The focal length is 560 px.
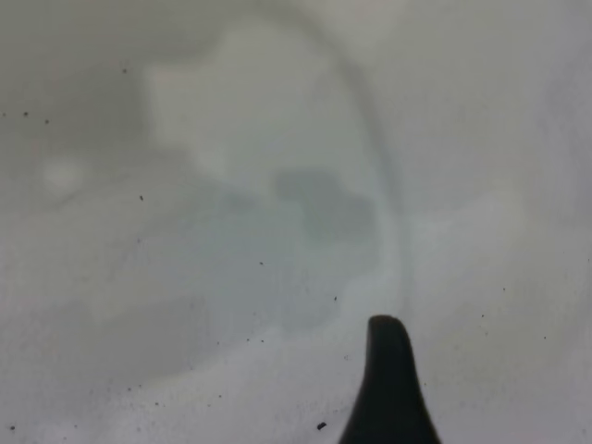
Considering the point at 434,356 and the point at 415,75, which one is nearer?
the point at 415,75

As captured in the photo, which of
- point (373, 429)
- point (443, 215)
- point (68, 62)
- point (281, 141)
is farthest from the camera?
point (443, 215)

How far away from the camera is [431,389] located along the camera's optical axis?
0.241 m

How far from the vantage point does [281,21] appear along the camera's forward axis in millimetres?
169

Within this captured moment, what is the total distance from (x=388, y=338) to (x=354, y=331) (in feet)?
0.341

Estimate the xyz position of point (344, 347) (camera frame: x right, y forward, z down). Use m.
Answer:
(0.016, 0.215, 0.045)

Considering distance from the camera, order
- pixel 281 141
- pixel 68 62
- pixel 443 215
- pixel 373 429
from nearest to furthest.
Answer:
pixel 373 429, pixel 68 62, pixel 281 141, pixel 443 215

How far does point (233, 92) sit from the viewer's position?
0.169 meters

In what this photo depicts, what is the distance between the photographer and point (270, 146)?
179 millimetres

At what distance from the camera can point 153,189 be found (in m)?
0.168

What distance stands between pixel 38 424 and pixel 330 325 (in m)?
0.100

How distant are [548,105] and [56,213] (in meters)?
0.181

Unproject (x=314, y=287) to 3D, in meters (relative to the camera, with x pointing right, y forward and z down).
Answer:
(0.005, 0.202, 0.021)

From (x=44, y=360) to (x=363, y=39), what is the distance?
5.47 inches

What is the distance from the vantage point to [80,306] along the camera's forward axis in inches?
6.68

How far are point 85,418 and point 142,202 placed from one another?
0.237 feet

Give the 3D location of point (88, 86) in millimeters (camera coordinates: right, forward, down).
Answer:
(-57, 153, -38)

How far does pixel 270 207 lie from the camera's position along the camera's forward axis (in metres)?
0.186

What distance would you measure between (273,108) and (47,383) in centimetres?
10.8

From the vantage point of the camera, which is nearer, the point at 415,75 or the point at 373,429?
the point at 373,429

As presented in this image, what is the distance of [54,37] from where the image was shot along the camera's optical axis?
146 mm

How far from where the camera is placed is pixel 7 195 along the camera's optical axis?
15.3 centimetres

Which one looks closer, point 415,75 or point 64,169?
point 64,169
